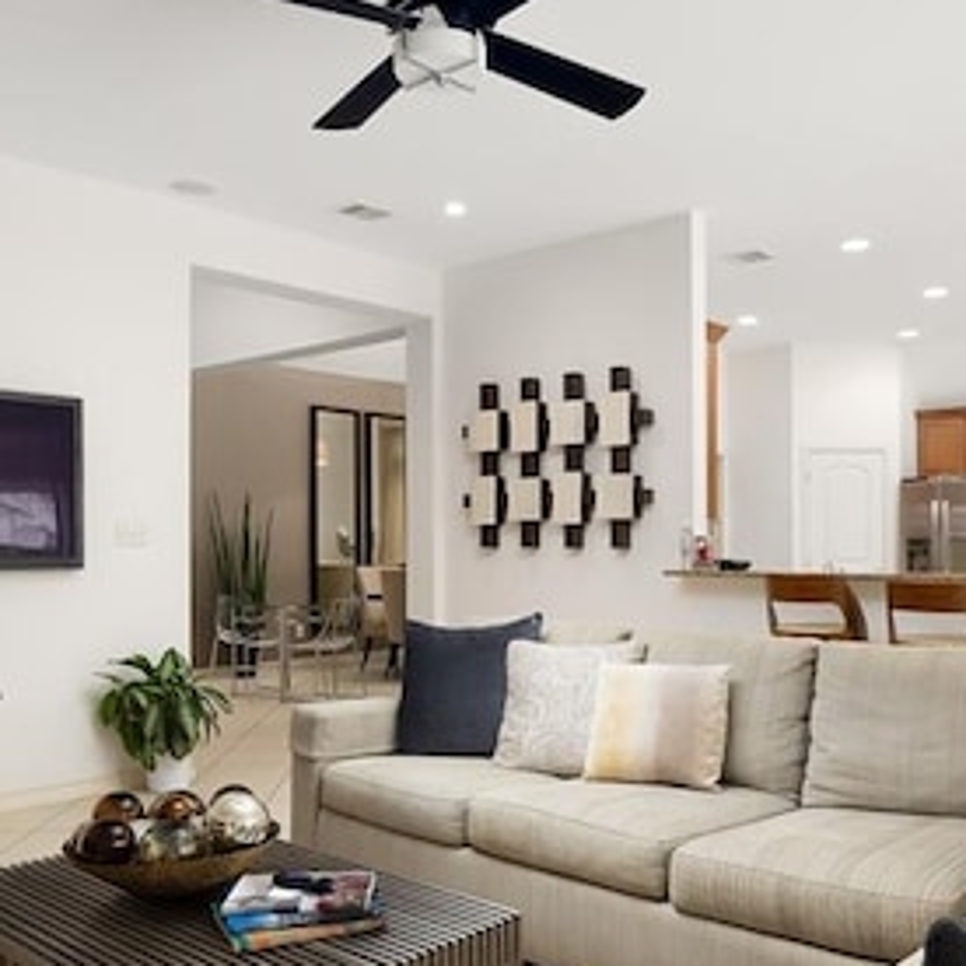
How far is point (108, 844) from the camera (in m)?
2.181
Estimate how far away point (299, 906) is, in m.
2.100
